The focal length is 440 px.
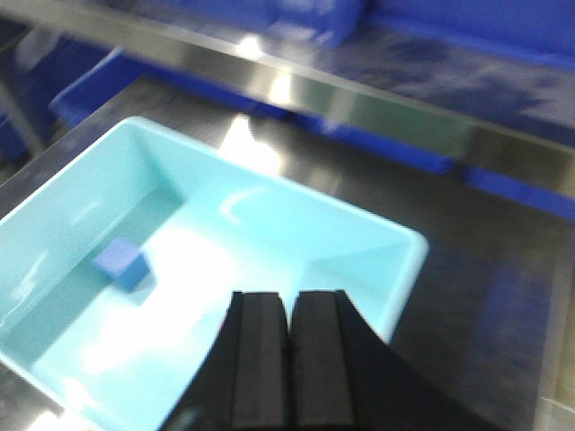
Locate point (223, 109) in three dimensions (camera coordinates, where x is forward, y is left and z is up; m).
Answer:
(0.639, 0.092, 0.134)

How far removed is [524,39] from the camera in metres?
0.534

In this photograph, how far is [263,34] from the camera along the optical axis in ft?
1.884

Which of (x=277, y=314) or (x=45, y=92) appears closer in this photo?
(x=277, y=314)

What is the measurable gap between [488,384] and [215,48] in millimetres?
468

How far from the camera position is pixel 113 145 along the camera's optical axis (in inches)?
18.22

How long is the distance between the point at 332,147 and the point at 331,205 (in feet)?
0.723

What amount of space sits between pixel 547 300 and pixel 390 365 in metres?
0.424

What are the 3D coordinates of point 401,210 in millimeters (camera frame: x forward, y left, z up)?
(507, -130, -10)

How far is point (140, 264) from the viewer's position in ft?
1.440

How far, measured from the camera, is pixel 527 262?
461 millimetres

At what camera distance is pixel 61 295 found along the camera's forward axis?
17.27 inches

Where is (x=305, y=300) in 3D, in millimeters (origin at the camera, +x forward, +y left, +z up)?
(108, -5, -24)

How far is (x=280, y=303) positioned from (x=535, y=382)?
0.372 metres

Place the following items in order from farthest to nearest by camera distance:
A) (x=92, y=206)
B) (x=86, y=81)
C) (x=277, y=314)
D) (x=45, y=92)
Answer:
(x=45, y=92), (x=86, y=81), (x=92, y=206), (x=277, y=314)

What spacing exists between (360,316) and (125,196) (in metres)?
0.440

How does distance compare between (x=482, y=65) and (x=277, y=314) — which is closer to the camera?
(x=277, y=314)

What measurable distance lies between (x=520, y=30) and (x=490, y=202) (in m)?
0.208

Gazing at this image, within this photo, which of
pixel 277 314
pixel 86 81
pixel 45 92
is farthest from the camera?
pixel 45 92

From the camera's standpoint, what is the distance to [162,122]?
62.1cm

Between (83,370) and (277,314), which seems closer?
(277,314)

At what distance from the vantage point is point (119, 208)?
0.494 m

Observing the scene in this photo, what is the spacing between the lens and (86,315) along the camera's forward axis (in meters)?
0.426
